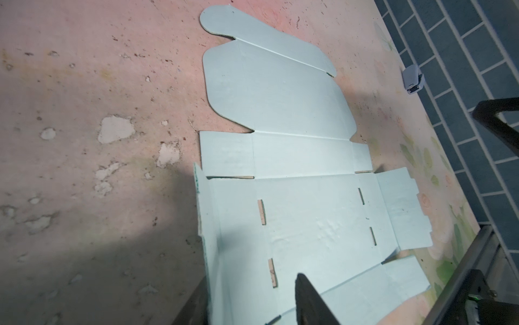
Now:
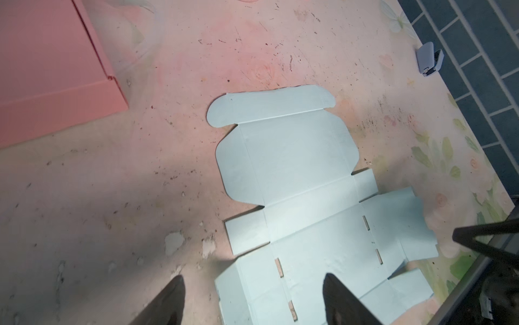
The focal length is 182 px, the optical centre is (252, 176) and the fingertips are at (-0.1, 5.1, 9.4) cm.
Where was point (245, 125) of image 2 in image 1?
[244, 43]
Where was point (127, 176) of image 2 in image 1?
[68, 23]
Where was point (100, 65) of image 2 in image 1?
out of view
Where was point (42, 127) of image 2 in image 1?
out of view
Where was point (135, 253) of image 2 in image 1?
[43, 120]
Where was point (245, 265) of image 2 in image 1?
[217, 193]
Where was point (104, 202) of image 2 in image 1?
[13, 34]
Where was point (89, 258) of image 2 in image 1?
out of view
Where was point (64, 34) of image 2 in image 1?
out of view
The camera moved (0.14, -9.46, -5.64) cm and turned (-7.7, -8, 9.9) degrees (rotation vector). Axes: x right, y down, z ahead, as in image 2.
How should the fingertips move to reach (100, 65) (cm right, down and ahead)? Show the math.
Match in image 1: out of view, so can't triangulate
Estimated depth: about 16.4 cm
Right of the camera: about -13.7 cm
Down from the camera: about -9.4 cm
From the fingertips = (right, down, depth) - fingertips = (-13.7, -9.4, 16.4) - (-0.1, 5.1, 9.4) = (-13.6, -14.5, 7.0) cm
Is that point where the fingertips would close? no
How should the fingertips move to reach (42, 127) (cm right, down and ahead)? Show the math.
Match in image 1: out of view, so can't triangulate
Estimated depth: about 16.5 cm
Right of the camera: about -19.1 cm
Down from the camera: about -4.3 cm
From the fingertips = (right, down, depth) - fingertips = (-19.1, -4.3, 16.5) - (-0.1, 5.1, 9.4) = (-19.0, -9.4, 7.1) cm
Is that point where the fingertips would close? no
